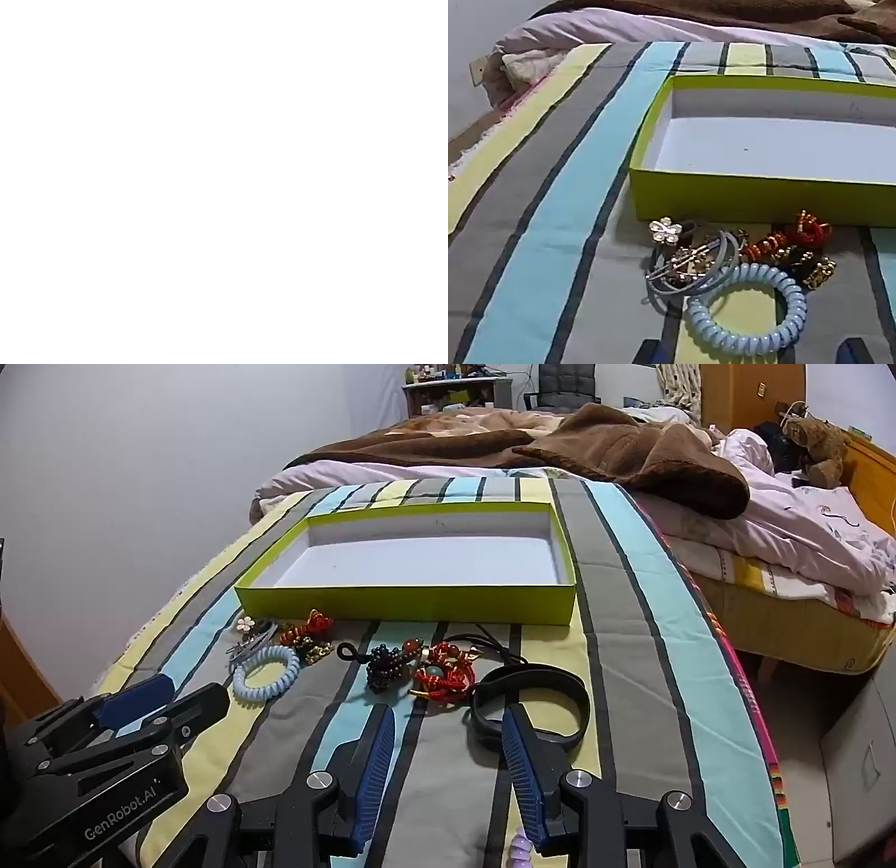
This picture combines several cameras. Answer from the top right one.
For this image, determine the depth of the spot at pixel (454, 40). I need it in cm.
About 127.1 cm.
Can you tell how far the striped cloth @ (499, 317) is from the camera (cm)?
Roughly 19.2 cm from the viewpoint.
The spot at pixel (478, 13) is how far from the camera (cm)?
Roughly 134.5 cm from the viewpoint.
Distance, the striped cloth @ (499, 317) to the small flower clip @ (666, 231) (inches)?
Just about 3.9 in.
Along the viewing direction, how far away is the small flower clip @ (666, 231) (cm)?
I'd say 21.4 cm.
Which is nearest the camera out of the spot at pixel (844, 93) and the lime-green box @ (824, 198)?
The lime-green box @ (824, 198) is closer to the camera.
